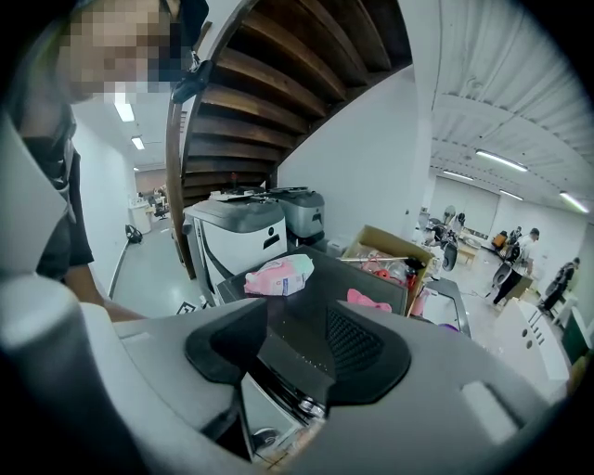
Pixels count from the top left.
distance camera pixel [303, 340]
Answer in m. 0.32
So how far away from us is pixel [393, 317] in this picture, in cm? 6
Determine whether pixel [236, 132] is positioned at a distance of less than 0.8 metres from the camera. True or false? False.
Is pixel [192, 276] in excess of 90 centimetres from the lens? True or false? True.
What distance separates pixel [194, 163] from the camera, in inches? 48
